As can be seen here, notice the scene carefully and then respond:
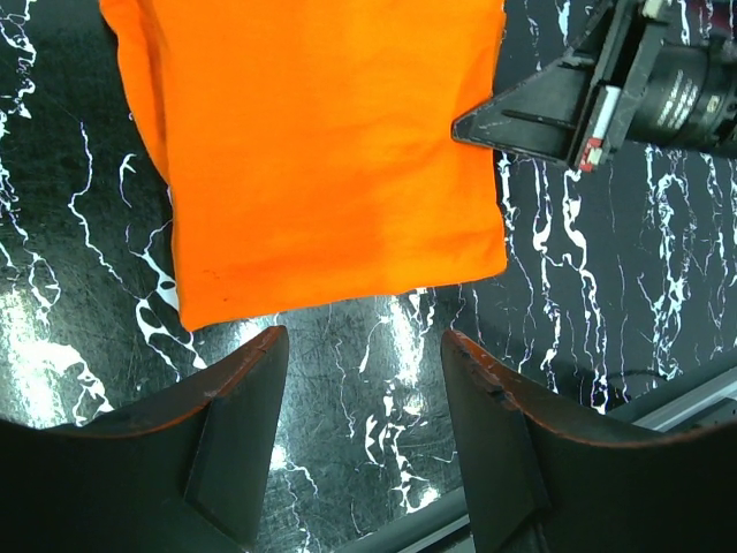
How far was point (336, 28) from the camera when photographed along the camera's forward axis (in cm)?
25.3

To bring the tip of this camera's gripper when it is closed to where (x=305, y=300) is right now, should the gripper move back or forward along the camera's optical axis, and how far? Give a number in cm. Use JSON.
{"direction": "forward", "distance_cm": 11.4}

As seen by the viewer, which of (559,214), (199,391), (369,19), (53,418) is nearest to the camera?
(199,391)

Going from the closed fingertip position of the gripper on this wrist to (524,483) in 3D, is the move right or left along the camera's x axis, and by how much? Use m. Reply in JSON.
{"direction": "right", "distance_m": 0.027}

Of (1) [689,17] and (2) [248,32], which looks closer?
(2) [248,32]

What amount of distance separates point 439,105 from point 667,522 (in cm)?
28.2

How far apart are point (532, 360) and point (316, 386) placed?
0.634 ft

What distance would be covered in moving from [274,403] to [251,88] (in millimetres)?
176

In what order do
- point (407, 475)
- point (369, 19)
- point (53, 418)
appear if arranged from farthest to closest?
point (407, 475)
point (369, 19)
point (53, 418)

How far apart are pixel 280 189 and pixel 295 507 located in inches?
7.90

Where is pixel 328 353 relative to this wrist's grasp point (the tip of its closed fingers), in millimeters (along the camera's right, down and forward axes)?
(-25, 28, 142)

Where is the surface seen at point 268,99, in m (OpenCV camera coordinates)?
(-0.054, -0.097, 0.239)

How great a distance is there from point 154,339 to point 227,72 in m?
0.147

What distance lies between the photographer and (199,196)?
0.750ft

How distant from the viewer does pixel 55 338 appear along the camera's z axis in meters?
0.223

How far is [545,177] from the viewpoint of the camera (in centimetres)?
37.1

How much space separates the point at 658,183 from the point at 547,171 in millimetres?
157

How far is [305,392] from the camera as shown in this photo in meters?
0.286

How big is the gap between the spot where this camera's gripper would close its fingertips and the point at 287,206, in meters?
0.125

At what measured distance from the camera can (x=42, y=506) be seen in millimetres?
43

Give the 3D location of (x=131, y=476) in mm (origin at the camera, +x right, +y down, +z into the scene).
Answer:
(-29, 23, 53)

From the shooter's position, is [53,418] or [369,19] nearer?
[53,418]

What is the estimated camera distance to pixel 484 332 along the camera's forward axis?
35.2cm

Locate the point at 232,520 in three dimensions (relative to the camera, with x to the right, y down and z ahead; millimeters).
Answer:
(-28, 49, 91)

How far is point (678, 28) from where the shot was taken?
0.444 m

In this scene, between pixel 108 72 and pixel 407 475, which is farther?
pixel 407 475

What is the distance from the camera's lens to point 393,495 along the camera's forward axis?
0.322 metres
